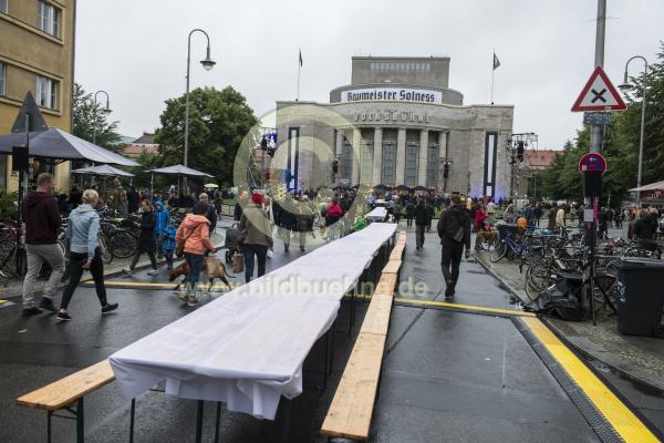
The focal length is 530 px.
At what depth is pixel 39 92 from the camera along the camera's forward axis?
24.3 metres

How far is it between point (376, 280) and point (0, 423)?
8481 millimetres

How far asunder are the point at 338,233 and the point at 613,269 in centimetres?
1099

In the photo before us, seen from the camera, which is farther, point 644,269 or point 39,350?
point 644,269

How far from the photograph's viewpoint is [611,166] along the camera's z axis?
140 feet

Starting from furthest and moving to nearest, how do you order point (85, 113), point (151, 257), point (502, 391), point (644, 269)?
point (85, 113), point (151, 257), point (644, 269), point (502, 391)

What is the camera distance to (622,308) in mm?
7680

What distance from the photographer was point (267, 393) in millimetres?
3055

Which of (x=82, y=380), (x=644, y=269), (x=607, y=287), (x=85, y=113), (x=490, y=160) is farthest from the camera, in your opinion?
(x=490, y=160)

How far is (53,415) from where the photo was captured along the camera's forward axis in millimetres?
4113

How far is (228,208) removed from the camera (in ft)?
141

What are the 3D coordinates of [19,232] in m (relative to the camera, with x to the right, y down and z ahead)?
(-5.91, 0.20, 10.08)

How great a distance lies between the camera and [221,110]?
58875 mm

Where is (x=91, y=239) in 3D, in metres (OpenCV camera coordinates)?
(-3.29, 0.25, 7.30)

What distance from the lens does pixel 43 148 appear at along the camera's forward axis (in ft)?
42.3

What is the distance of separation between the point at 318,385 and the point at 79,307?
4930mm

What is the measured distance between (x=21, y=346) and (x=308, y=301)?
3.67 m

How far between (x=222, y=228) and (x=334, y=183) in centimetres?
5186

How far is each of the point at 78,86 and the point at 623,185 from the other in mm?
53561

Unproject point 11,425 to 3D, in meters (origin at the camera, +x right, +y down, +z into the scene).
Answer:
(-2.49, 1.59, 4.14)

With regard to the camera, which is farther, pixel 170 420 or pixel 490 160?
pixel 490 160

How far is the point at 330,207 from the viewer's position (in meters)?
19.3

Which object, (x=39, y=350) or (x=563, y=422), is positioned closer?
(x=563, y=422)
